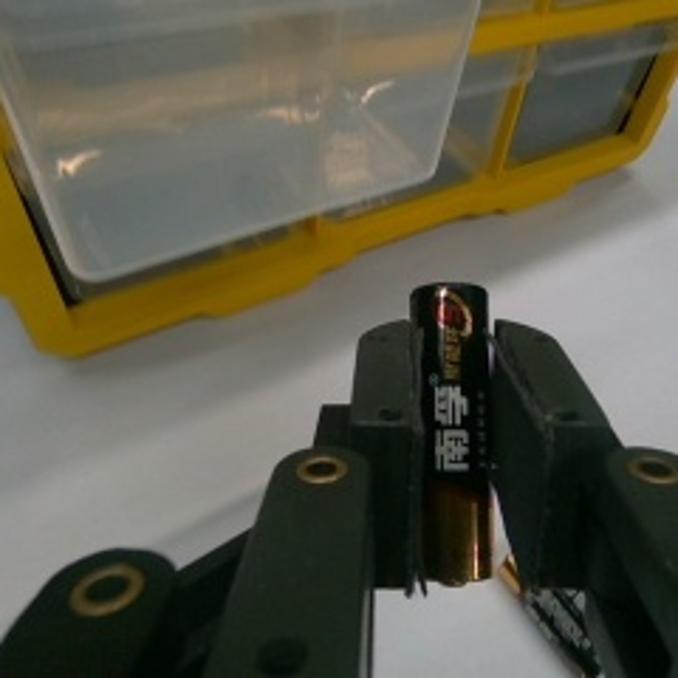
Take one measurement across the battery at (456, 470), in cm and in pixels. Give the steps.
Real size ≈ 4.5 cm
Endpoints: (448, 283), (462, 582)
Size in the image = √((462 - 448)² + (582 - 283)²) = 299 px
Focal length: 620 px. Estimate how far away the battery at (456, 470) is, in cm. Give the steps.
Distance from the camera = focal length · real size / size in the image = 620 · 4.5 / 299 = 9.3 cm
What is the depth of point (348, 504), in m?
0.067
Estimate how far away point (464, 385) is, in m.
0.096
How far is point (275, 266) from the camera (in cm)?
30.1
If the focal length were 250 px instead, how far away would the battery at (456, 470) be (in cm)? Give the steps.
Distance from the camera = focal length · real size / size in the image = 250 · 4.5 / 299 = 3.8 cm
